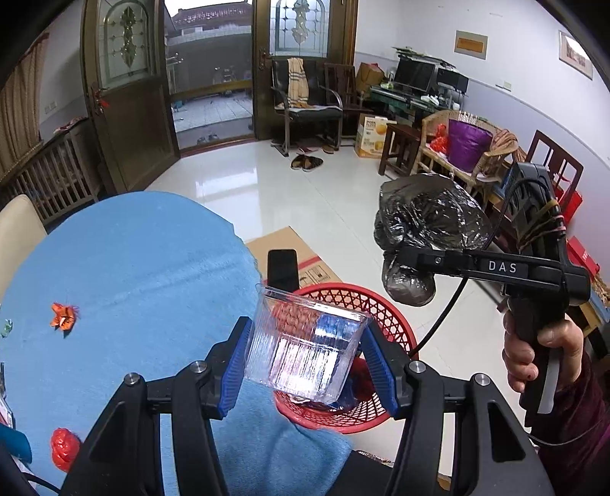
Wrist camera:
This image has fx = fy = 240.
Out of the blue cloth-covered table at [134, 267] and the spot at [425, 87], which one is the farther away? I'd go with the spot at [425, 87].
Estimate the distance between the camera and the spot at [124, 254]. About 0.35 m from the camera.
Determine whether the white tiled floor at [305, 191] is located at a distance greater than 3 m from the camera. Nope
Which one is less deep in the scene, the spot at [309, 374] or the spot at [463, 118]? The nearer one is the spot at [309, 374].
